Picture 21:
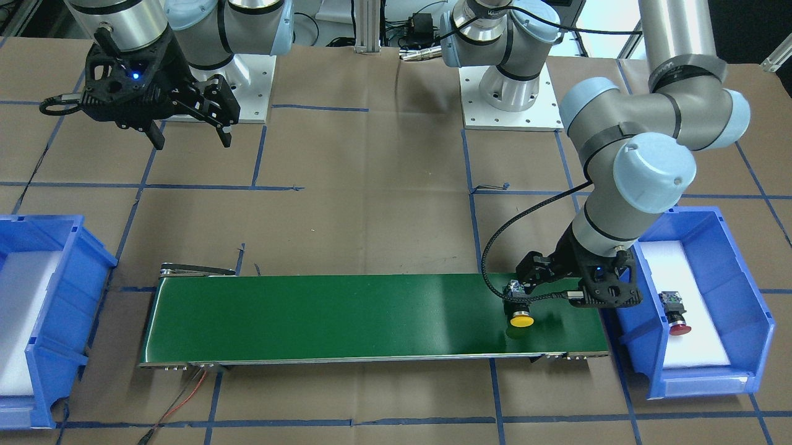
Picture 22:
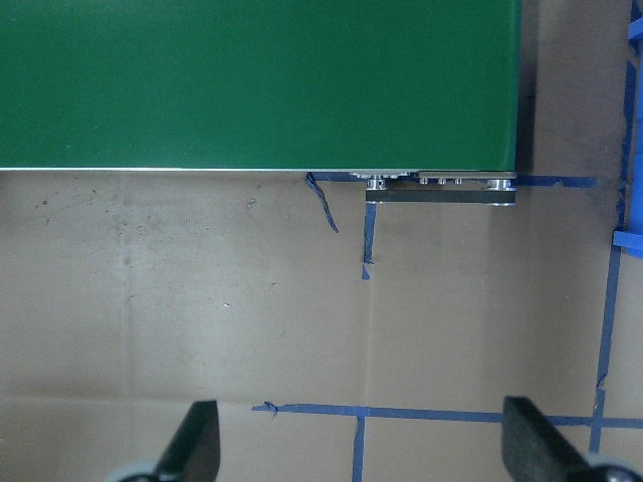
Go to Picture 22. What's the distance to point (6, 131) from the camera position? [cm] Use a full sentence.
The picture puts point (6, 131) at a depth of 40.0 cm.
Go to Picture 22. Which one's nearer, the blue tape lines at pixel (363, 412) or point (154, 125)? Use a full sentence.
Looking at the blue tape lines at pixel (363, 412) and point (154, 125), the camera sits closer to point (154, 125).
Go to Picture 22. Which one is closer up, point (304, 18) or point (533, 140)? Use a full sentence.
Comparing point (304, 18) with point (533, 140), the nearer to the camera is point (304, 18).
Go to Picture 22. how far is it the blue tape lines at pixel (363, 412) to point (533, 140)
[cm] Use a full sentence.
The actual distance between the blue tape lines at pixel (363, 412) and point (533, 140) is close to 31.7 cm.
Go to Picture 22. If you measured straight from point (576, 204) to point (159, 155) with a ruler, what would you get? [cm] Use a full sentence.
The distance separating point (576, 204) and point (159, 155) is roughly 38.6 cm.
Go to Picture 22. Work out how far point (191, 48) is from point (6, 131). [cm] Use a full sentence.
The straight-line distance between point (191, 48) and point (6, 131) is 17.7 cm.
